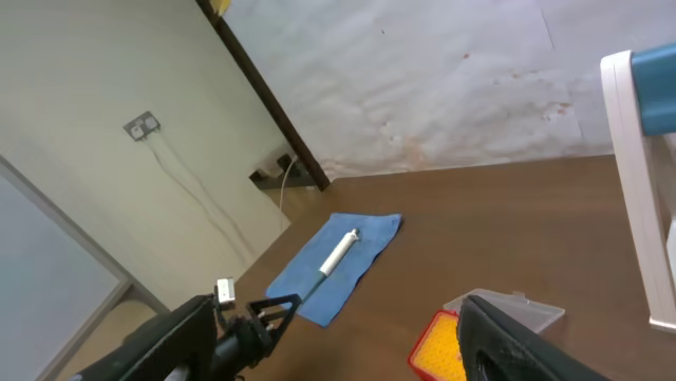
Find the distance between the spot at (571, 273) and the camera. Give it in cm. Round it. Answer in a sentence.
Seen from the camera, the spot at (571, 273) lies at a depth of 47 centimetres.
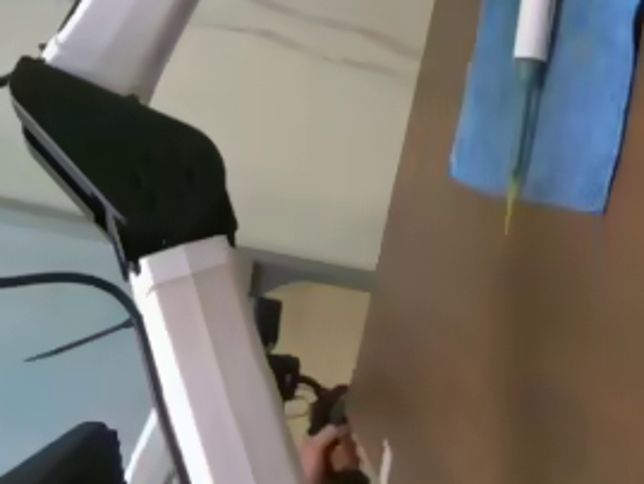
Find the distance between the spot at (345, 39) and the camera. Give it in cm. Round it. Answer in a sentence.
Seen from the camera, the spot at (345, 39) lies at a depth of 178 centimetres.
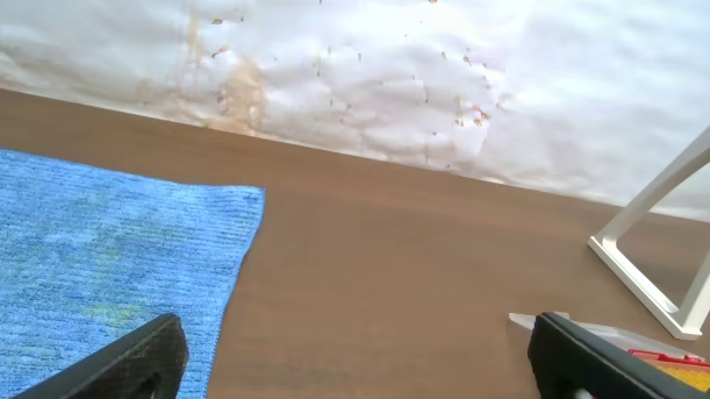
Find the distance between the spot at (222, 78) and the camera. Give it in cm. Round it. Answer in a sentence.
Seen from the camera, the spot at (222, 78) lies at a depth of 56 centimetres.
